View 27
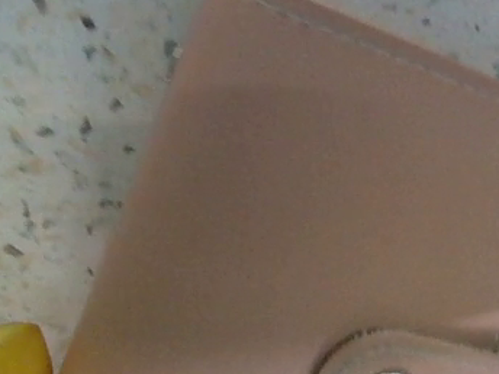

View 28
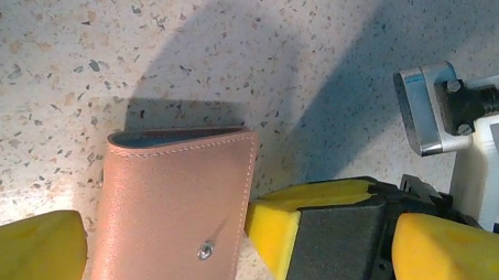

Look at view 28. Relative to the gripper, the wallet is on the left.
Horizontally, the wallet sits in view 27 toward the right.
